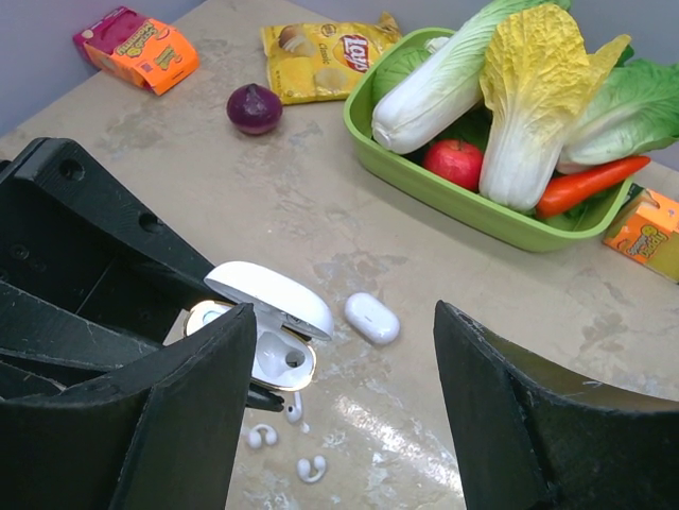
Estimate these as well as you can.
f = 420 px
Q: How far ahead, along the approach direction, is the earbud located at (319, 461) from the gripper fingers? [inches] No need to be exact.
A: 1 in
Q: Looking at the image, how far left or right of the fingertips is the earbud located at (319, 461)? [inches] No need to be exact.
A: left 1 in
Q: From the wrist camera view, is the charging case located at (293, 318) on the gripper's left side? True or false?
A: true
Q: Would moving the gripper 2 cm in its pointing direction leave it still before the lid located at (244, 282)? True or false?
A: false
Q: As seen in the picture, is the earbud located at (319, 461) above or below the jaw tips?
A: below
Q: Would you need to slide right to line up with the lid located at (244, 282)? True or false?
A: false
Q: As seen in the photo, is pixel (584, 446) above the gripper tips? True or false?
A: false
